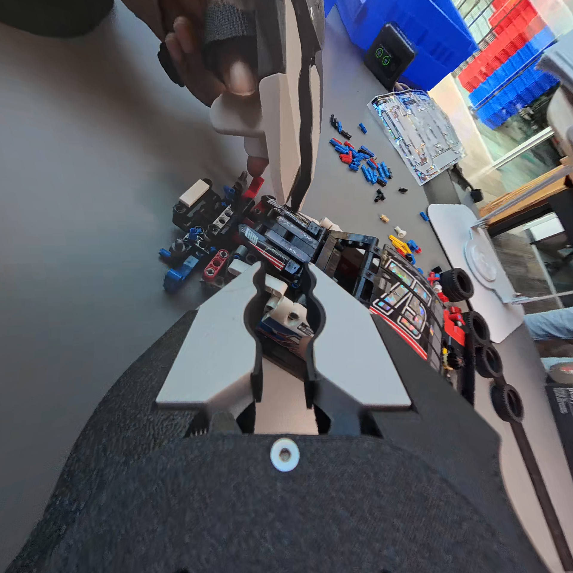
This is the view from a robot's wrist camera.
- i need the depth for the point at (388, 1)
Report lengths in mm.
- about 400 mm
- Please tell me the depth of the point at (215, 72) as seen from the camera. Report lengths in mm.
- about 146 mm
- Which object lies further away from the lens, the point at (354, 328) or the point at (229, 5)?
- the point at (229, 5)
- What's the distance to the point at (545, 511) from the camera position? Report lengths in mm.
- about 273 mm
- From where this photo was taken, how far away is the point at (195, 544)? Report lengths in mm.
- about 39 mm
